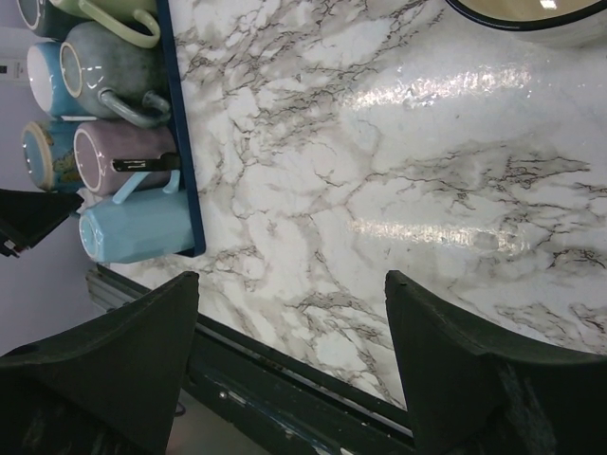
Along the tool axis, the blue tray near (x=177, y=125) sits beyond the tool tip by 0.27 m.
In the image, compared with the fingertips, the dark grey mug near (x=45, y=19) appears higher.
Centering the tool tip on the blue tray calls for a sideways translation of 0.13 m to the left.
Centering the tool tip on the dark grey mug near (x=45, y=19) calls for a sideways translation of 0.27 m to the left.
